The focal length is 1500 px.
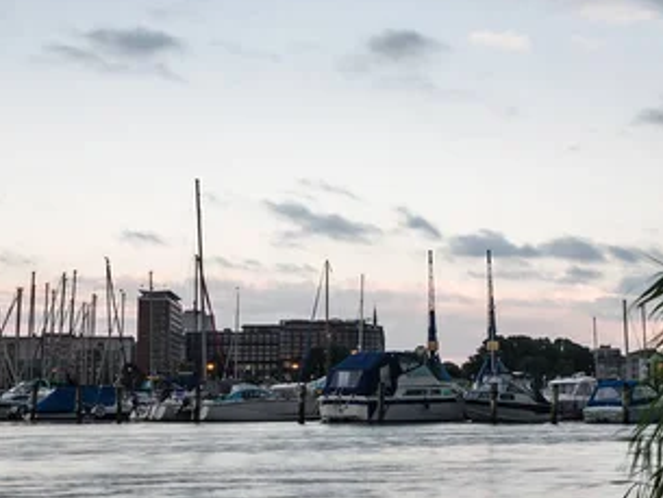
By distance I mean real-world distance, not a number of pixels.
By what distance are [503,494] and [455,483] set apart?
406 centimetres

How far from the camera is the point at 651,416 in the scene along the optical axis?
19394 mm

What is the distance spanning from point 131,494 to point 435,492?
5970 mm

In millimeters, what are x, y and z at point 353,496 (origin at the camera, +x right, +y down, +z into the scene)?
(409, 4639, 28132)

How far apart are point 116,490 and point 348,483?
496 cm

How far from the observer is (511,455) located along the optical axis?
4728cm

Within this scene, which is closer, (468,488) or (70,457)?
(468,488)

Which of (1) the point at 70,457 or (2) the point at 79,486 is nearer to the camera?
(2) the point at 79,486

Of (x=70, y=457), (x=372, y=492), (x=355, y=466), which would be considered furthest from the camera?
(x=70, y=457)

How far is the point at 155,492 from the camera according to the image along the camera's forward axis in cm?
3038

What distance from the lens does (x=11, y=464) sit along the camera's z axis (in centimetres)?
4398

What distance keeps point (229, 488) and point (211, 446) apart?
27.4m

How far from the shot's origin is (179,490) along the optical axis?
31.0 metres

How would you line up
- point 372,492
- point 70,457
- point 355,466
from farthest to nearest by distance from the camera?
point 70,457, point 355,466, point 372,492

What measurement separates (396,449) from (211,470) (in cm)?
1515

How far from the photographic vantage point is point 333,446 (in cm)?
5643

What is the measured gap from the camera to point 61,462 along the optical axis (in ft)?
149

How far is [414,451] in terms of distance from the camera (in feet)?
169

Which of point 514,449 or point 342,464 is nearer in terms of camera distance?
point 342,464

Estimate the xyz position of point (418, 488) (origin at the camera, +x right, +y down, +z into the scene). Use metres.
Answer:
(1.78, 4.90, 30.71)

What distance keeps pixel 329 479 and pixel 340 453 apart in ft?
52.2

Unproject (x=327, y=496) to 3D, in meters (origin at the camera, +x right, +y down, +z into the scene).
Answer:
(-0.08, 4.65, 28.21)

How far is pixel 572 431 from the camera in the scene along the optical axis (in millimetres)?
79257
